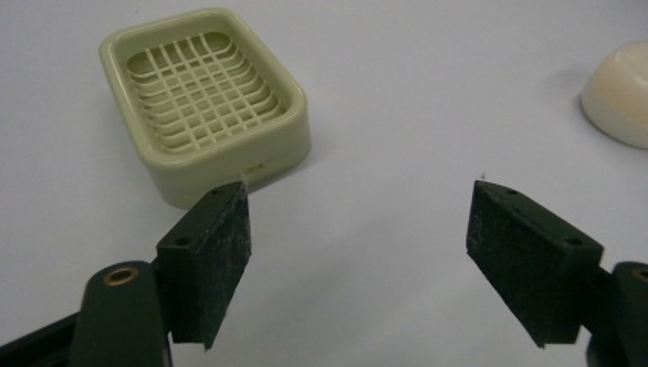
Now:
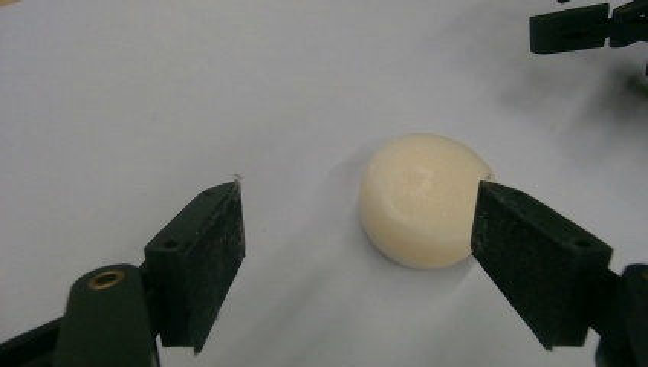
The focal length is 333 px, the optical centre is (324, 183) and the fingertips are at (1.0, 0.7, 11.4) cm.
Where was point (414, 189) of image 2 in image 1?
out of view
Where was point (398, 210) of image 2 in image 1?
[643, 80]
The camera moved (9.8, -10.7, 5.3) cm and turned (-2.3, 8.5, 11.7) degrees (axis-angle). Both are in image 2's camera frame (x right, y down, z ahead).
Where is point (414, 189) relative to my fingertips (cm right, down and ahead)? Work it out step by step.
Same point in image 1: out of view, so can't triangulate
Depth by eye ≈ 15.3 cm
Right of the camera = (x − centre x) × depth ÷ focal length = (414 − 324) × 15.3 ÷ 333 = 4.1 cm
Down from the camera = (y − centre y) × depth ÷ focal length = (189 − 183) × 15.3 ÷ 333 = 0.3 cm
From the fingertips = (right, down, depth) − fingertips = (4.1, 0.3, 15.3) − (1.0, 0.7, 11.4) = (3.1, -0.4, 3.9) cm
Would the fingertips close on that exact spot? no
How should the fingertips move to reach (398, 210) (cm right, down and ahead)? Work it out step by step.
Same point in image 1: (643, 80)
Lens distortion: small
With the camera's turn undone = (643, 80) rotated by (2.3, -8.5, -11.7) degrees = (539, 26)
Disparity in y = 26 − 210 = -184 px
Pixels from centre = 26 − 183 = -157 px
Depth = (focal length × move down − pixels from centre × move ahead) ÷ disparity = (333 × (-10.7) − (-157) × 5.3) ÷ (-184) = (-3563.1 − (-832.1)) ÷ (-184) = -2731 ÷ (-184) = 14.8 cm
Right of the camera = (x − centre x) × depth ÷ focal length = (398 − 324) × 14.8 ÷ 333 = 3.3 cm
Down from the camera = (y − centre y) × depth ÷ focal length = (210 − 183) × 14.8 ÷ 333 = 1.2 cm
From the fingertips = (right, down, depth) − fingertips = (3.3, 1.2, 14.8) − (1.0, 0.7, 11.4) = (2.3, 0.5, 3.4) cm
Would the fingertips close on that exact spot? no
